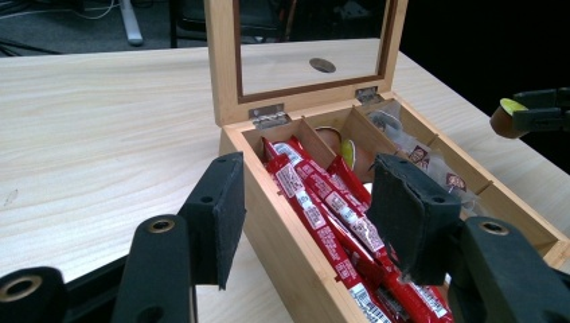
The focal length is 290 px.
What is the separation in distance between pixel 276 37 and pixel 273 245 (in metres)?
0.179

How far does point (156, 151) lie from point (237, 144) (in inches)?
4.64

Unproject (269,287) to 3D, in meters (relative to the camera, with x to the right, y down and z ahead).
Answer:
(-0.013, 0.103, 0.238)

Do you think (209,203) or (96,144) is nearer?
(209,203)

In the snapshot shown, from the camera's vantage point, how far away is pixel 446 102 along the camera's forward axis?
54.3 cm

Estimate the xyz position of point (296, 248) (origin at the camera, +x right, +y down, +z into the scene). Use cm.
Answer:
(0.7, 5.7, 19.1)

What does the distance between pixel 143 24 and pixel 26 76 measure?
1552 mm

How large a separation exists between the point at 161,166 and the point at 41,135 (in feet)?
0.395

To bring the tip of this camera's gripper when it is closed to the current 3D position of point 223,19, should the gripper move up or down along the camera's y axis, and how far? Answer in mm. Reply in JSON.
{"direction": "up", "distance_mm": 112}

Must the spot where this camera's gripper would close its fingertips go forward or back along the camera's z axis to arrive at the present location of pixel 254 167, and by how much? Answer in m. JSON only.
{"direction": "forward", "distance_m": 0.111}

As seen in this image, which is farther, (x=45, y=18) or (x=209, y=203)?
(x=45, y=18)

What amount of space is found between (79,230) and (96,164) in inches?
2.77

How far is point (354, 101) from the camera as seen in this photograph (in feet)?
1.065

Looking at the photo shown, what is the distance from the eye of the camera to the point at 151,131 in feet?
1.057

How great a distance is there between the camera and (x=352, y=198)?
0.225m

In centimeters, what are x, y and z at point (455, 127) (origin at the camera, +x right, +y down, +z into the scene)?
(28.6, -5.8, 48.9)

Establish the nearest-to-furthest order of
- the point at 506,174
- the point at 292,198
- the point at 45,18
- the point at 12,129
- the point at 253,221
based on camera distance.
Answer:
the point at 292,198
the point at 253,221
the point at 12,129
the point at 506,174
the point at 45,18

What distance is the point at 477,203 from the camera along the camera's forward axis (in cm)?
28.8

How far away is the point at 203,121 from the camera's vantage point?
0.352m

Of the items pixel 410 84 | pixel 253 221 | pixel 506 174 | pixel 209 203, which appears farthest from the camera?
pixel 410 84

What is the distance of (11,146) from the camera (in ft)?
0.886

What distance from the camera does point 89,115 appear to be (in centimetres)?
31.7

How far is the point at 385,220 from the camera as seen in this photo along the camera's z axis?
9.6cm

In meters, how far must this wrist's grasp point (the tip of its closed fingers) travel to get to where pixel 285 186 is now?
0.110

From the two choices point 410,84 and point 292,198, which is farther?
point 410,84

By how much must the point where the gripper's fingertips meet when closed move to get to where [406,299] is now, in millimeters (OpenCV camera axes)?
(67, 79, 68)

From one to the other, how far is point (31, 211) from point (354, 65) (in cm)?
33.0
